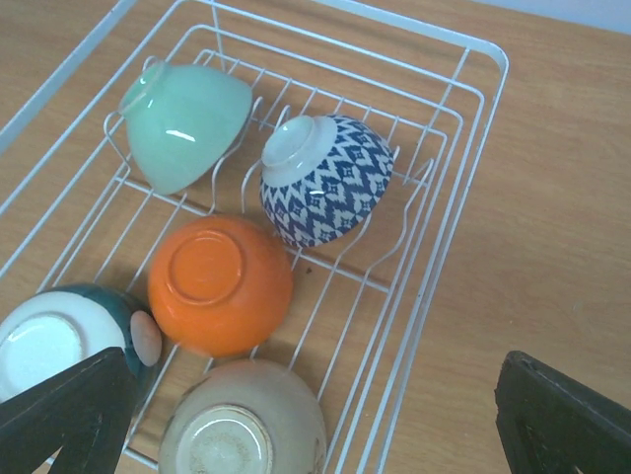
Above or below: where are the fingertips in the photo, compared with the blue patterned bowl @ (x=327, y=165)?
Below.
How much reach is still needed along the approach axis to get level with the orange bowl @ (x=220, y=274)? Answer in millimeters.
Approx. 162 mm.
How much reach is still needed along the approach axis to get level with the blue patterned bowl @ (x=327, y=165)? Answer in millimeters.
Approx. 189 mm.
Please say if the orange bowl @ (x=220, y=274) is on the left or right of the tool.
Left.
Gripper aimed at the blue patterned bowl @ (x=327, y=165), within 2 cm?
yes
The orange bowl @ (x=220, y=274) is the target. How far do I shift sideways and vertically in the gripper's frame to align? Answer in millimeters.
67 mm left, then 72 mm down.
